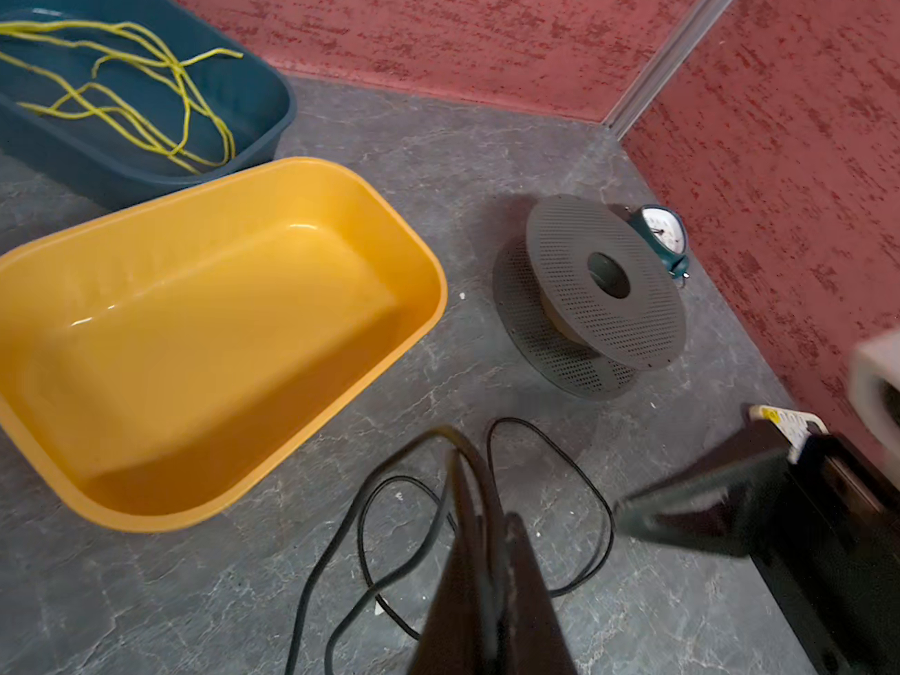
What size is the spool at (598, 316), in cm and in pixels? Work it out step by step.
Physical size ≈ 16.3 cm
Edge pixels: (527, 222), (639, 371)
Apparent size = √((639 - 527)² + (371 - 222)²) = 186 px
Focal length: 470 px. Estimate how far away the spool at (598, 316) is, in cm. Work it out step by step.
Distance from the camera = focal length × physical size / apparent size = 470 × 16.3 / 186 = 41.2 cm
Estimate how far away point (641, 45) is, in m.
0.76
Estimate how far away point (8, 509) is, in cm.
23.0
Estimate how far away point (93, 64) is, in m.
0.36
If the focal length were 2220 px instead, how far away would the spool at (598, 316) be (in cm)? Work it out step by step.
Distance from the camera = focal length × physical size / apparent size = 2220 × 16.3 / 186 = 194.5 cm
